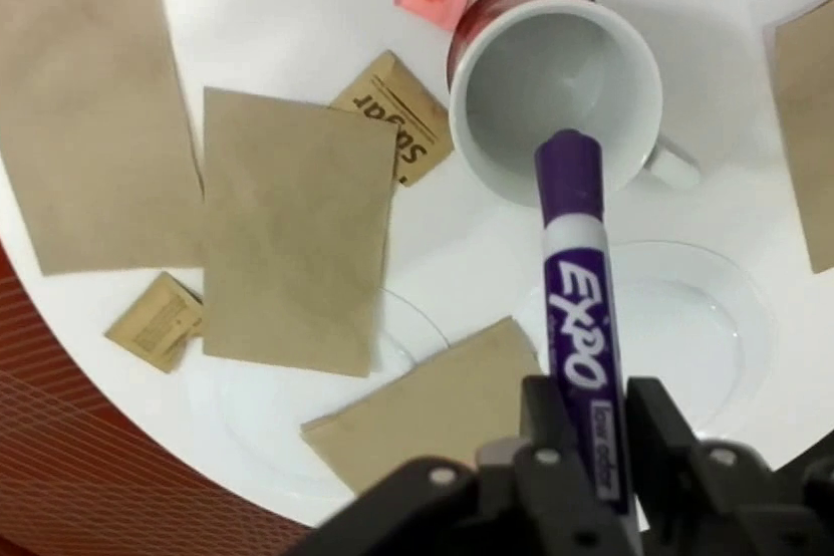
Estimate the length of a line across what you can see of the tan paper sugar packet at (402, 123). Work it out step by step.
Actual size: about 6.3 cm
Edges: (360, 74), (438, 165)
Size in the image = sqrt((438 - 360)^2 + (165 - 74)^2) = 120 px
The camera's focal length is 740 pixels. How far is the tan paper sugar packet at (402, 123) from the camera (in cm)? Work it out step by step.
Distance = focal length * actual size / size in the image = 740 * 6.3 / 120 = 38.9 cm
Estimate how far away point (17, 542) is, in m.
0.953
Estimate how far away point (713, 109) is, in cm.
40.6
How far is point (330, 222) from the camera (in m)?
0.433
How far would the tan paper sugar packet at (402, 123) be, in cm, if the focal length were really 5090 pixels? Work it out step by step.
Distance = focal length * actual size / size in the image = 5090 * 6.3 / 120 = 267.2 cm
